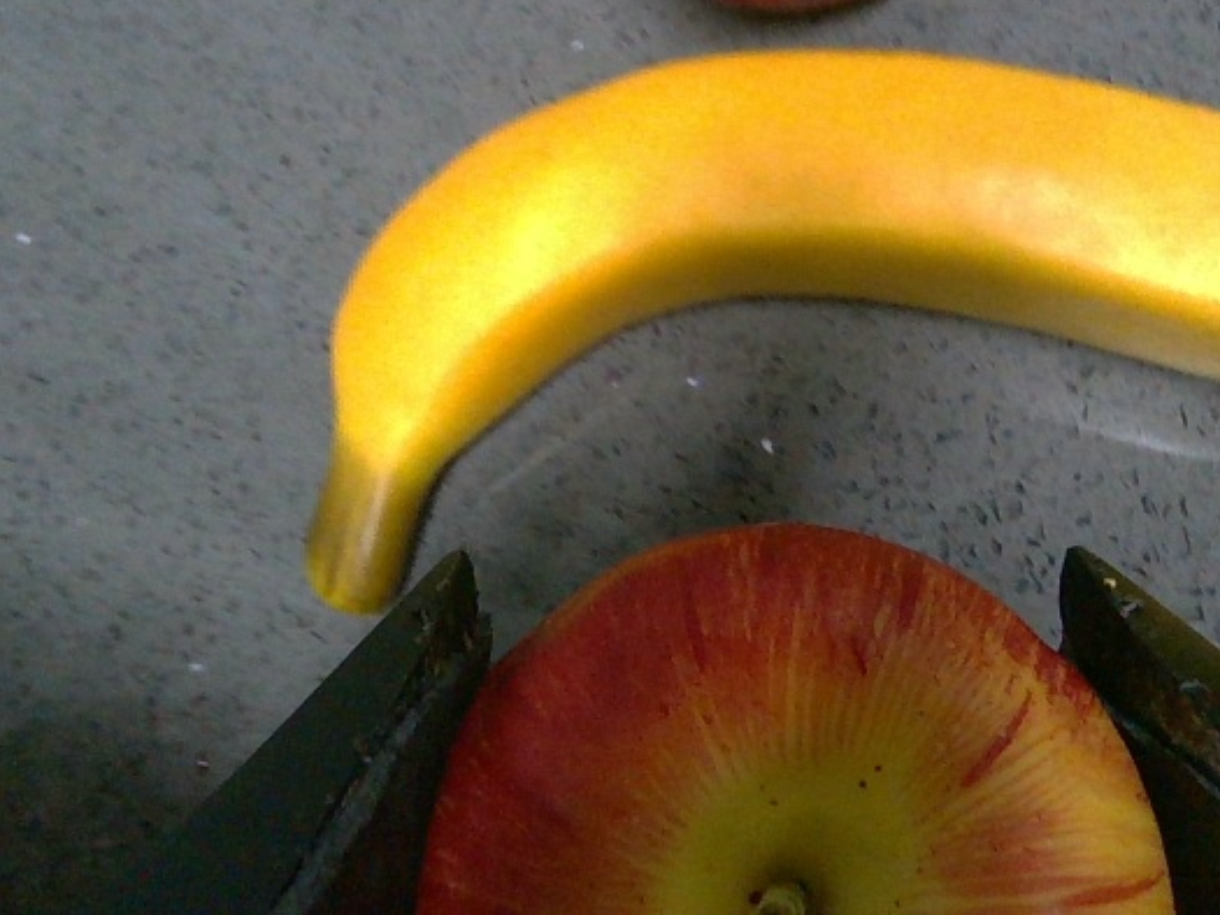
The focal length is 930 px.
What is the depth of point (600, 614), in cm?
8.0
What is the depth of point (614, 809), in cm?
7.1
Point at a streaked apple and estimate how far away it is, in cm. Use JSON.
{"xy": [772, 718], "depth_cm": 7.2}
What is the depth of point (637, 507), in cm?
16.6
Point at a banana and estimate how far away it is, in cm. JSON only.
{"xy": [1195, 240], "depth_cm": 13.1}
